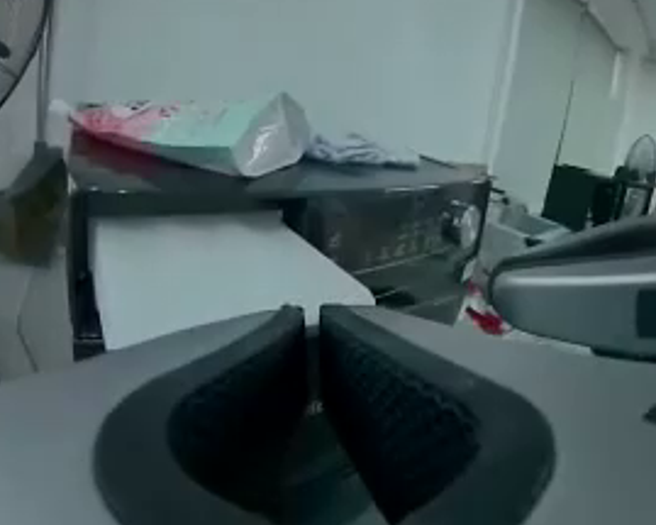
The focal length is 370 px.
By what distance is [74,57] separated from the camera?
2.155 feet

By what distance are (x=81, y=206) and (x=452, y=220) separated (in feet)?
1.464

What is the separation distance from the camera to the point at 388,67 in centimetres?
123.1

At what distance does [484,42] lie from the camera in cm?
154.1

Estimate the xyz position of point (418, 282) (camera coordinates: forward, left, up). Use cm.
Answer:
(50.8, -12.0, -2.9)

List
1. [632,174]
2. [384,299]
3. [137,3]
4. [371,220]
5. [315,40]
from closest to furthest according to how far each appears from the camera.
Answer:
[371,220], [384,299], [137,3], [315,40], [632,174]

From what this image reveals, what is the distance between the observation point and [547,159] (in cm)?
291.5

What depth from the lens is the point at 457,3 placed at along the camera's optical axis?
4.304 feet

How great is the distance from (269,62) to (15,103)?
0.692m

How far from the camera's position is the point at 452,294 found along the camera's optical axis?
1.942ft

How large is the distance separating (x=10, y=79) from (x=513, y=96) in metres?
2.607

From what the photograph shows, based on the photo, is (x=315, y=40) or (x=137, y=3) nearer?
(x=137, y=3)

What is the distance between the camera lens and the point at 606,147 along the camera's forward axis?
415.5 centimetres

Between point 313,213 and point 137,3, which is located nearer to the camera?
point 313,213

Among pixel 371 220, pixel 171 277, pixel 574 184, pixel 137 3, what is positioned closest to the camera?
pixel 171 277

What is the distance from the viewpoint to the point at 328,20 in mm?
994

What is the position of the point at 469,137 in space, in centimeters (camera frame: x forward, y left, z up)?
(176.8, -74.1, 60.3)

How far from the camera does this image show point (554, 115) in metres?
2.725

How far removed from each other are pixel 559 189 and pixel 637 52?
3.580 m

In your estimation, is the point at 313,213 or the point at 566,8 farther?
the point at 566,8

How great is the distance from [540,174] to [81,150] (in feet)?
11.093

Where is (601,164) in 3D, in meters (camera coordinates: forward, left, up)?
(4.241, -3.651, 1.039)

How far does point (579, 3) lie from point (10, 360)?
421.6cm
